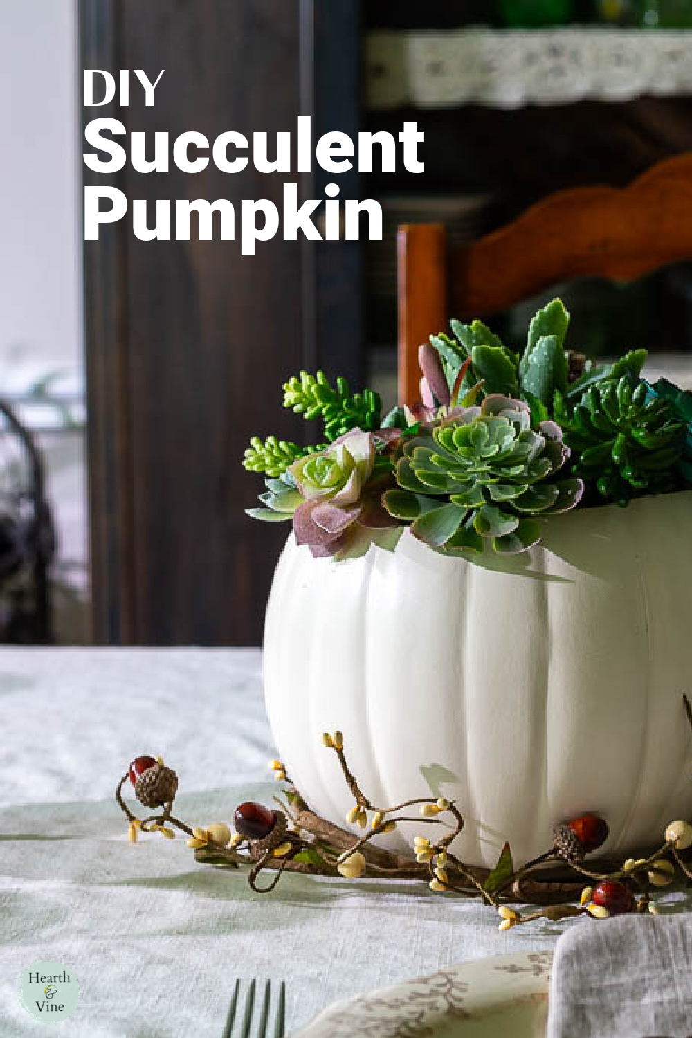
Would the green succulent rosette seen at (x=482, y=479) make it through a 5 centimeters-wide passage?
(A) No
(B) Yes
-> A
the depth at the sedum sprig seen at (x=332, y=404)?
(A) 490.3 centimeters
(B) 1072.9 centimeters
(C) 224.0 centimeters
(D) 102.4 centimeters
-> D
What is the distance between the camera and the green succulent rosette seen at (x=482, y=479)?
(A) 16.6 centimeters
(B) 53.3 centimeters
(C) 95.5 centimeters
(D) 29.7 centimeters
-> C
